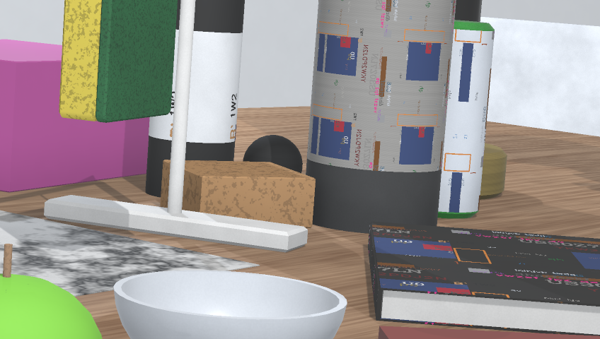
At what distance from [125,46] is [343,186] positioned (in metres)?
0.232

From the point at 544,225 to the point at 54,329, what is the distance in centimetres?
66.8

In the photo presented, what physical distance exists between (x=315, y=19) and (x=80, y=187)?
3.266 metres

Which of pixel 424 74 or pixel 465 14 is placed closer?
pixel 424 74

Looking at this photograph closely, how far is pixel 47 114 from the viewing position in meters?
1.105

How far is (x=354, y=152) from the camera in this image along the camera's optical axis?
101.6 centimetres

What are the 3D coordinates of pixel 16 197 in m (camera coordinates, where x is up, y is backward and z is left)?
(-0.018, -1.061, 0.185)

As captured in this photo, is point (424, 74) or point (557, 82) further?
point (557, 82)

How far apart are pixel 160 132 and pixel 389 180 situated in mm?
178

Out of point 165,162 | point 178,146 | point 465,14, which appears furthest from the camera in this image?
point 465,14

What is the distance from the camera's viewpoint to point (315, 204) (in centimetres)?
103.7

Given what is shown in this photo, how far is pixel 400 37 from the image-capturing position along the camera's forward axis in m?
1.005

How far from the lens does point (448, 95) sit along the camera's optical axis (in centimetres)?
109.4

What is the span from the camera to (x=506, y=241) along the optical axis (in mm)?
928

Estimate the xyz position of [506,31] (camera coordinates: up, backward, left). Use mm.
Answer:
(184, -2160, -274)

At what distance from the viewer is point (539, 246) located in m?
0.917

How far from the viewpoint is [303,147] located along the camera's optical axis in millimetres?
1482
